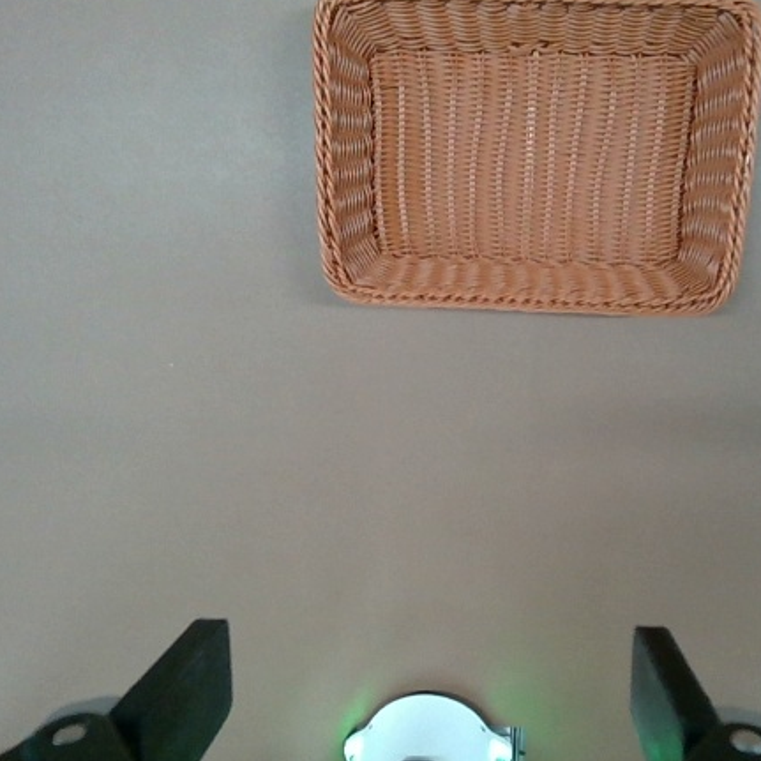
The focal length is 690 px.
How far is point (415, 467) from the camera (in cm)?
68.1
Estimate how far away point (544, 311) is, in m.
0.58
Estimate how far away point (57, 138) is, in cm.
60.3
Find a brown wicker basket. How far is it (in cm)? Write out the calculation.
Position in the image: (534, 145)
Edge pixels: (316, 137), (753, 153)
Size in pixels = sqrt((753 - 316)^2 + (153 - 137)^2) = 437 px
Real size ≈ 34.4 cm
Depth = focal length * real size / size in pixels = 690 * 34.4 / 437 = 54.3 cm
